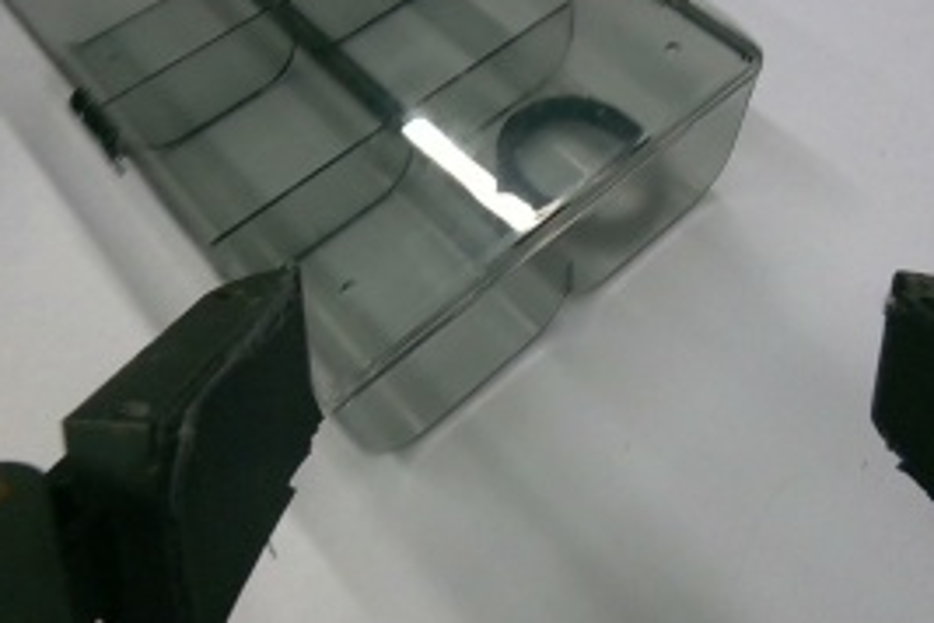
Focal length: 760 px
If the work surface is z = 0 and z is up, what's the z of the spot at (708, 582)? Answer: around 0.0 cm
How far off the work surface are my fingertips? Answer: around 7.5 cm
